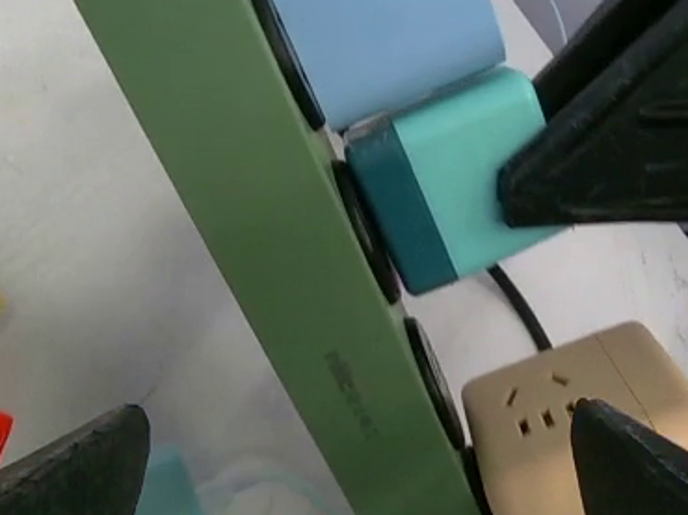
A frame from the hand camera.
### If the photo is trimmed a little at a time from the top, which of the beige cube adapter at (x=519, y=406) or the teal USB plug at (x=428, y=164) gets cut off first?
the teal USB plug

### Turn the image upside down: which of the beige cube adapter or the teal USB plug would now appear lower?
the teal USB plug

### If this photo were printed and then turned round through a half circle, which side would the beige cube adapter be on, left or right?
left

